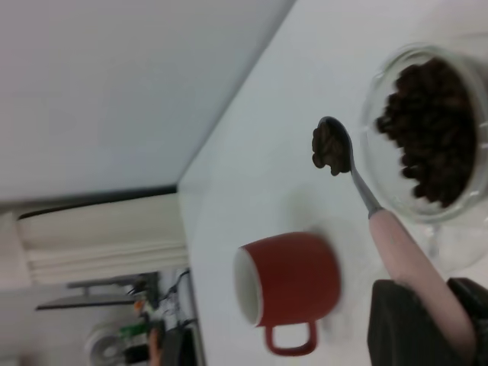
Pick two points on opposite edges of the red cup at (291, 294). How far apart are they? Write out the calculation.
Actual span ≈ 10.5 cm
Opposite edges: (239, 306), (340, 284)
Span in pixels = √((340 - 239)² + (306 - 284)²) = 103 px
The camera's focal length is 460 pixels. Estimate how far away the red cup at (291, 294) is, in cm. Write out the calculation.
Distance = focal length · actual span / span in pixels = 460 · 10.5 / 103 = 46.9 cm
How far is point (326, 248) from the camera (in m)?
0.455
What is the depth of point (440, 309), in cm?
11.4
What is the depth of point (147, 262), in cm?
101.8
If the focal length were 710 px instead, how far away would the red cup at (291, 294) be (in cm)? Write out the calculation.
Distance = focal length · actual span / span in pixels = 710 · 10.5 / 103 = 72.4 cm
